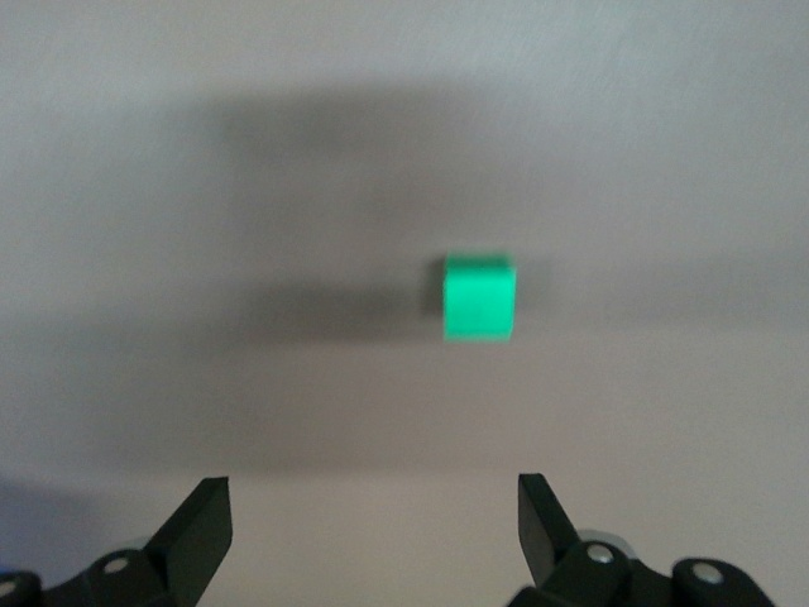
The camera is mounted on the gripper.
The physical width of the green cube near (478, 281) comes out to 3.6cm.
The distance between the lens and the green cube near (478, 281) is 24.8cm.
